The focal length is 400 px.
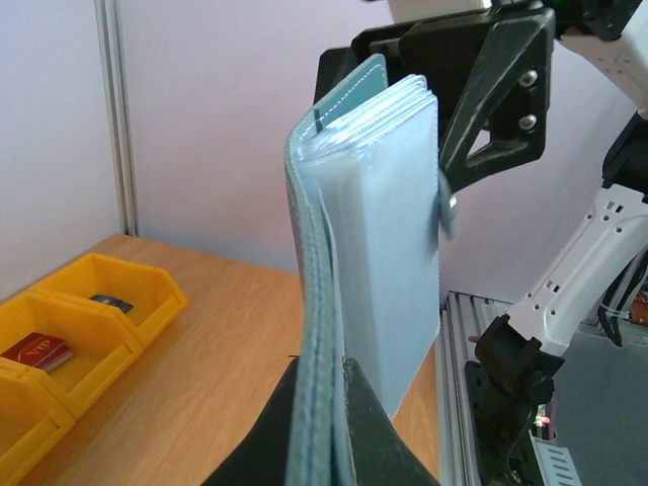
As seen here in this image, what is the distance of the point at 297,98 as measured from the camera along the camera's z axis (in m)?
0.72

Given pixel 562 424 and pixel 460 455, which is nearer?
pixel 460 455

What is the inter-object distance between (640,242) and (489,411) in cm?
26.9

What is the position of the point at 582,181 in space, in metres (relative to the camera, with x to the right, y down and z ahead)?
(0.450, -0.100, 0.675)

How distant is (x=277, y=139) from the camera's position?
75.5 centimetres

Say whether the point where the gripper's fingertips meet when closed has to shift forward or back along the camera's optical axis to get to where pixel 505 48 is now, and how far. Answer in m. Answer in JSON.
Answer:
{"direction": "forward", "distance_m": 0.068}

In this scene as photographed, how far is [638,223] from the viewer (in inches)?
15.58

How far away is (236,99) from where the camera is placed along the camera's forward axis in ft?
2.43

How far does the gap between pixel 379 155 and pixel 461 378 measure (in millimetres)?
586

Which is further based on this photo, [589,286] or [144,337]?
[144,337]

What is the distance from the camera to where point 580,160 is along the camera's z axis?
661 millimetres

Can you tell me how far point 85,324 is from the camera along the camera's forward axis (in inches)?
20.98

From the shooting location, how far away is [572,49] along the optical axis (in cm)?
32.2

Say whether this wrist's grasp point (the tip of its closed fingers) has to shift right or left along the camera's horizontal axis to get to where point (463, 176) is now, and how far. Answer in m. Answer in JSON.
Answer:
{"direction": "right", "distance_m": 0.058}

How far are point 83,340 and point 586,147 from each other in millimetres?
831

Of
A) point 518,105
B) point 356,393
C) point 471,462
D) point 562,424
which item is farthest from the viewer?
point 562,424

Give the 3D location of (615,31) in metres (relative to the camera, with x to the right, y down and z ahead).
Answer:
(0.201, -0.142, 0.269)

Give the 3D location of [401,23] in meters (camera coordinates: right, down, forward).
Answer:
(0.045, -0.120, 0.218)

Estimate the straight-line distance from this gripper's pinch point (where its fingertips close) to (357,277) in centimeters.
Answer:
2.7

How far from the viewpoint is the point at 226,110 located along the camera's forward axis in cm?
75.4

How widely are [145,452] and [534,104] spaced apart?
0.50 m

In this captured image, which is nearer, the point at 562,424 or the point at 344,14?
the point at 562,424

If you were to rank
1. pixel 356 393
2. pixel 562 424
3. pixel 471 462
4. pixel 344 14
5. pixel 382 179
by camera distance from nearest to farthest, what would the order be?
1. pixel 356 393
2. pixel 382 179
3. pixel 471 462
4. pixel 562 424
5. pixel 344 14

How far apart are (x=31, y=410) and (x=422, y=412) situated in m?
0.47

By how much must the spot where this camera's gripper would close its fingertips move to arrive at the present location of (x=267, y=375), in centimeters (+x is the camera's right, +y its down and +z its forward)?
(-7.6, 15.9, 47.0)

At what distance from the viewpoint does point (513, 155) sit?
0.18 metres

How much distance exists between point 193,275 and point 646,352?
2.760 ft
